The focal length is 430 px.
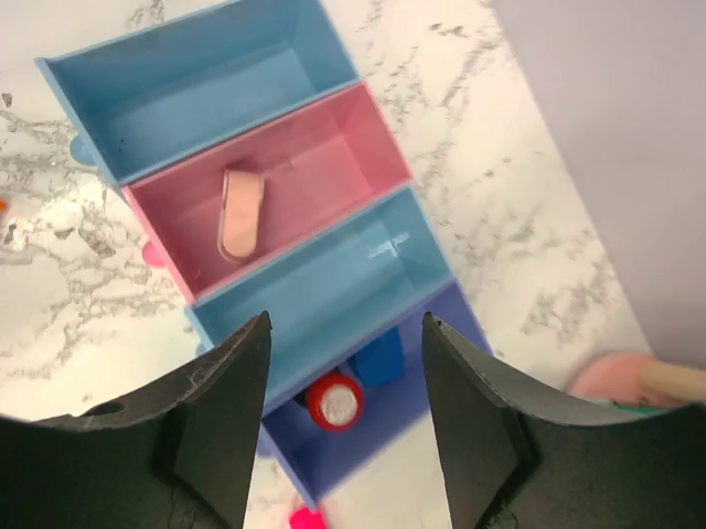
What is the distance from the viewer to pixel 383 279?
1.194ft

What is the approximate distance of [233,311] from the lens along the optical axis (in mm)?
323

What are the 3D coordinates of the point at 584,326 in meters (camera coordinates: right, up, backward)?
(0.243, -0.064, -0.447)

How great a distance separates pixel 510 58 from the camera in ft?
1.37

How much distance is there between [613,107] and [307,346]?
0.33m

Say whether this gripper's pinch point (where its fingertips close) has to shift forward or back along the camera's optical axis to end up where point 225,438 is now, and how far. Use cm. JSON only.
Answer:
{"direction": "back", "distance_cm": 5.4}

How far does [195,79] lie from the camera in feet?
1.03

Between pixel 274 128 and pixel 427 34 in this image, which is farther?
pixel 427 34

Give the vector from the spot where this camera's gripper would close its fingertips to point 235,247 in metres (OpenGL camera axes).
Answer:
(-0.074, 0.033, -0.133)

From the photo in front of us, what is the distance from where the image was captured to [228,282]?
25.4 cm

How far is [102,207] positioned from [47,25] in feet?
0.41

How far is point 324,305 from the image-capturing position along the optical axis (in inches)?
13.64

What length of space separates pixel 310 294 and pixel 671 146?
318mm

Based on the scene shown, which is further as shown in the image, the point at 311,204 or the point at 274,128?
the point at 311,204

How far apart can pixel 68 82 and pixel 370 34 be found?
233 mm

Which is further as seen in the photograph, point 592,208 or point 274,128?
point 592,208

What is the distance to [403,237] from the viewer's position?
1.127 feet

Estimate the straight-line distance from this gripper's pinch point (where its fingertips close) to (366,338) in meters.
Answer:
0.14

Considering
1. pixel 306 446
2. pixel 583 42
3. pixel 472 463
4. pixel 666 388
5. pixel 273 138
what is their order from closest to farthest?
pixel 472 463, pixel 273 138, pixel 306 446, pixel 583 42, pixel 666 388

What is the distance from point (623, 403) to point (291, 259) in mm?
350

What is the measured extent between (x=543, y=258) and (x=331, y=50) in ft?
0.93

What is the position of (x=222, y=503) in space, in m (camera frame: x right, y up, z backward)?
(-0.028, -0.051, -0.092)

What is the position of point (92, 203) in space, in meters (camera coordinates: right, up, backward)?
(-0.178, 0.043, -0.294)

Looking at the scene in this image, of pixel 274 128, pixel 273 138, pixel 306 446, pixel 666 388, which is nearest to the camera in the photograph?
pixel 274 128

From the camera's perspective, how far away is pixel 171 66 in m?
0.29

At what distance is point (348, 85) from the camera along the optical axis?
0.912 feet

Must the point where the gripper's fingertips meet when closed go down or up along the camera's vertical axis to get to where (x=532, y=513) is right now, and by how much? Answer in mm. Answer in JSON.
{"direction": "down", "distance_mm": 17}
